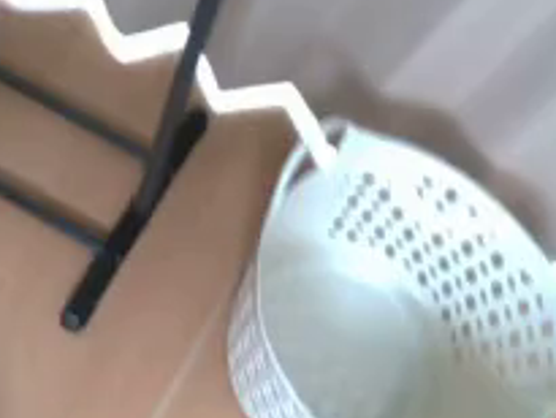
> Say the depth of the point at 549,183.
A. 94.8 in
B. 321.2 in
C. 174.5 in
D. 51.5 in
D
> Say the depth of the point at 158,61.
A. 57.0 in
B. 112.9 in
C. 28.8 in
A
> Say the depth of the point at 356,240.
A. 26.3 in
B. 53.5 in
B
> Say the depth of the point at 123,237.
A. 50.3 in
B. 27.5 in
A
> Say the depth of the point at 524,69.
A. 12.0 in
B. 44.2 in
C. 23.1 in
B
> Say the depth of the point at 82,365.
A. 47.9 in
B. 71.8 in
A
